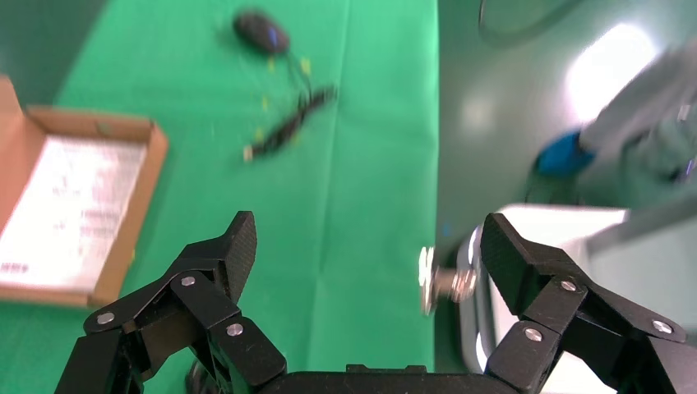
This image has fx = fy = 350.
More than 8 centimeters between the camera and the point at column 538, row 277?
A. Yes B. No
A
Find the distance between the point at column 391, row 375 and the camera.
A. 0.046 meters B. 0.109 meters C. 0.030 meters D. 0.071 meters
D
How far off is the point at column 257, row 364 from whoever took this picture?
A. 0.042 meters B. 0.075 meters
B
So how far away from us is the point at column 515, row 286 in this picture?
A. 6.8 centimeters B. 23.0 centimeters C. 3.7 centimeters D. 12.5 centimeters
D
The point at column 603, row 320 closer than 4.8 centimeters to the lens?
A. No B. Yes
A
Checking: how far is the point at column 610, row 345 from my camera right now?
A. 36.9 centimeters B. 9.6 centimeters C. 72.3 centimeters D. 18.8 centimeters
B
